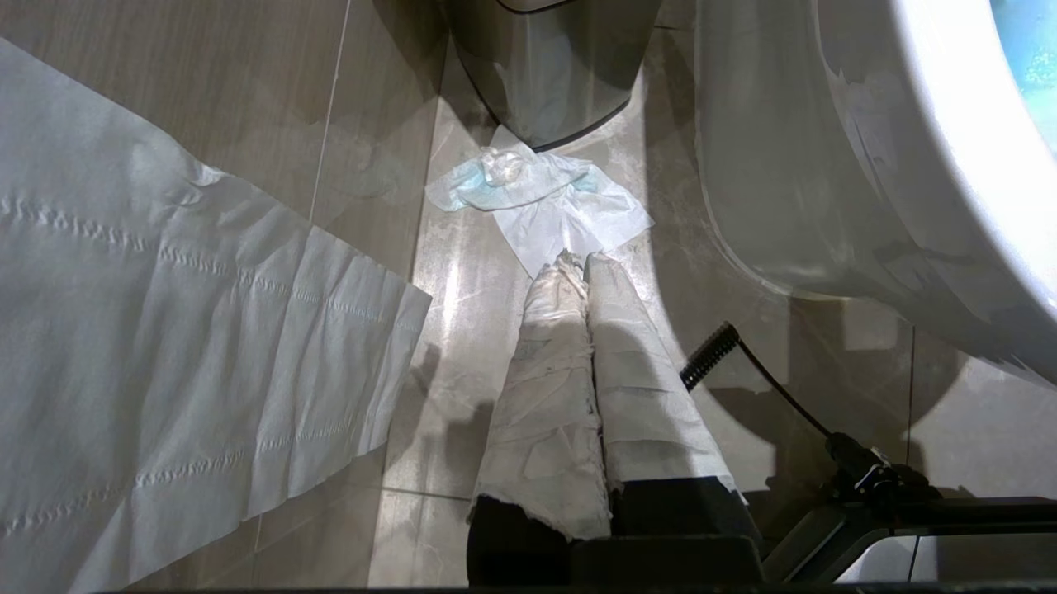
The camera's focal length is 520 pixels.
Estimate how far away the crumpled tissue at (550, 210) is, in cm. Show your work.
Real span ≈ 20.8 cm
Edges: (476, 157), (609, 252)
Span in pixels = sqrt((609 - 476)^2 + (252 - 157)^2) = 163 px
Distance from the camera = focal length * real span / span in pixels = 520 * 20.8 / 163 = 66.4 cm
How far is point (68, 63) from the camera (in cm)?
19.3
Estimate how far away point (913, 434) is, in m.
0.63
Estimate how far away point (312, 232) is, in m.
0.19
